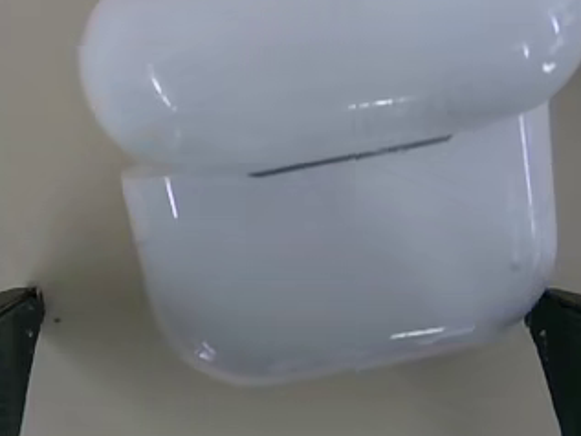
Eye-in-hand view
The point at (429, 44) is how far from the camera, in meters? 0.067 m
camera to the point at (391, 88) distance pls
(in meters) 0.069 m
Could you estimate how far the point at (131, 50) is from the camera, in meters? 0.065 m
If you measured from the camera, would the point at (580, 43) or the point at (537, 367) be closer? the point at (580, 43)
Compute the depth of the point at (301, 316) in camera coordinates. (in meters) 0.085 m
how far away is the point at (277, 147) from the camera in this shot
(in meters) 0.072 m
